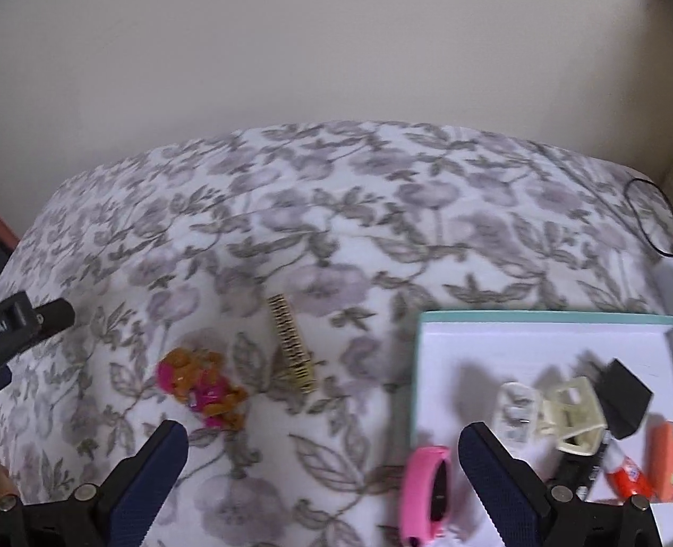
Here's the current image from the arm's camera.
How far back from the lens is pixel [558, 339]? No need to be exact. Spell it out.
Two hundred nineteen millimetres.

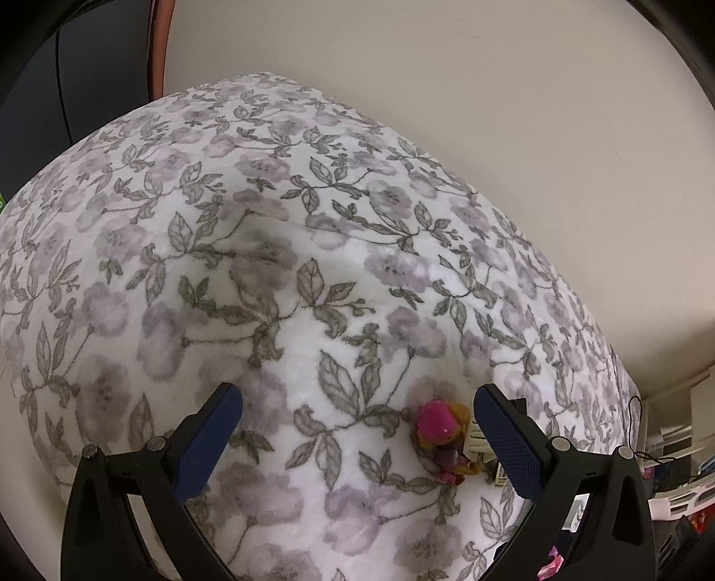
How far back from the lens is pixel [281, 298]? No need to be exact. Spell it out.
Two hundred twenty-eight millimetres.

